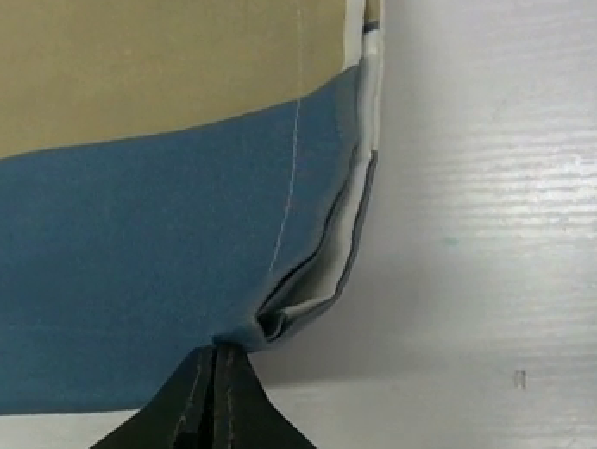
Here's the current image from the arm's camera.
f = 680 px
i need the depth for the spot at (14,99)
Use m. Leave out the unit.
0.237
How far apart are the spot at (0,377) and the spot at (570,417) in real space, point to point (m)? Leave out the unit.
0.184
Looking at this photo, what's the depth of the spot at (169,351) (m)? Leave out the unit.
0.207
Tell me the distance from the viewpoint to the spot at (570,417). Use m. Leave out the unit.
0.199
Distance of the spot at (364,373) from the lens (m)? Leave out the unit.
0.210
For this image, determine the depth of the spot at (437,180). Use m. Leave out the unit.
0.209
